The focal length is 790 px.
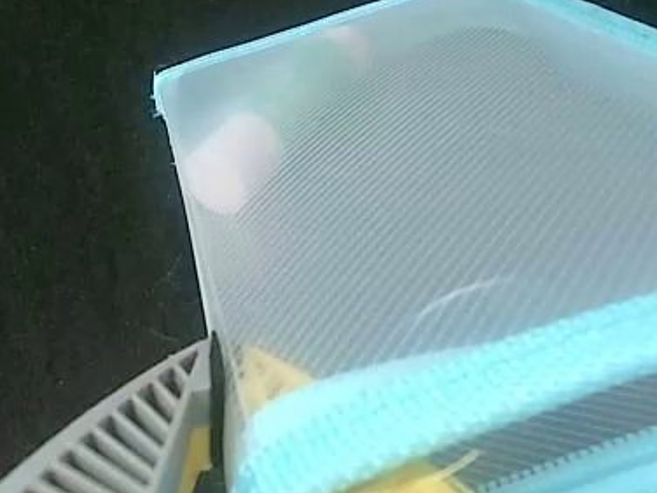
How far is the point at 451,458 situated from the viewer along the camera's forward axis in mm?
93

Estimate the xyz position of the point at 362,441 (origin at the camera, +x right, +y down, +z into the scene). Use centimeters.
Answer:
(0.4, 2.2, 8.8)

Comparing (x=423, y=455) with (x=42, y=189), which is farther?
(x=42, y=189)

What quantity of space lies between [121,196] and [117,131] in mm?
23

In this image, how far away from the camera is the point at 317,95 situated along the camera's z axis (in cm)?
26.0

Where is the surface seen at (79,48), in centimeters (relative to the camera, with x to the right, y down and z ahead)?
(-8.9, -7.1, 28.3)

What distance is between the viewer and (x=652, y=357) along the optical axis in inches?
3.58

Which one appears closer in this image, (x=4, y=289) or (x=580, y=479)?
(x=580, y=479)

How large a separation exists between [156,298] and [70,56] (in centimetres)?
9.2

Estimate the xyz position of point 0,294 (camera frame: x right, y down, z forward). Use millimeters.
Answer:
(-114, 17, 274)

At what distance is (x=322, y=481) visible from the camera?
8.6 centimetres

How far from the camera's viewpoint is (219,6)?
28.2cm

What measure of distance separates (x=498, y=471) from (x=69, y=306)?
0.21 metres

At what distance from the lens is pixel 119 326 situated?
270 millimetres

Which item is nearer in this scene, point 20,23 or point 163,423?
point 163,423

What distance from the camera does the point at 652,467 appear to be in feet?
0.33

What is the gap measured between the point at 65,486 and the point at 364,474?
3.5 cm

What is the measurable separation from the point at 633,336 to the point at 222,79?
0.681 ft

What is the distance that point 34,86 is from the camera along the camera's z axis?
282 millimetres

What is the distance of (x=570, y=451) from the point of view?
0.10 meters
